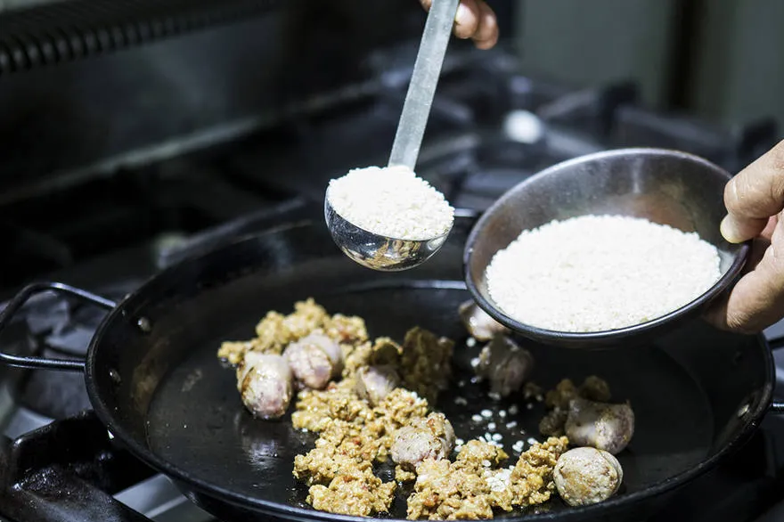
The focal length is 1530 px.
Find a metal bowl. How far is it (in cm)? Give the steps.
Position in the image: (608, 194)
Opposite edges: (463, 255), (721, 202)
Span in pixels = √((721 - 463)² + (255 - 202)²) = 263 px
Actual span ≈ 13.6 cm
Depth = focal length · actual span / span in pixels = 1530 · 13.6 / 263 = 79.1 cm
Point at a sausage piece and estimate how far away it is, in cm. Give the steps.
Position in the image: (586, 477)
Opposite edges: (555, 481), (623, 471)
Span in pixels = √((623 - 555)² + (481 - 471)²) = 69 px
Actual span ≈ 3.1 cm
Depth = focal length · actual span / span in pixels = 1530 · 3.1 / 69 = 68.7 cm
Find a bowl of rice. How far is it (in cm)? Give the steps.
Position in the image: (606, 249)
Opposite edges: (466, 279), (723, 216)
Span in pixels = √((723 - 466)² + (279 - 216)²) = 265 px
Actual span ≈ 13.4 cm
Depth = focal length · actual span / span in pixels = 1530 · 13.4 / 265 = 77.4 cm
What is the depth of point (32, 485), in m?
0.708
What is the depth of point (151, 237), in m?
1.030
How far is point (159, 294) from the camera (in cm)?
80.2
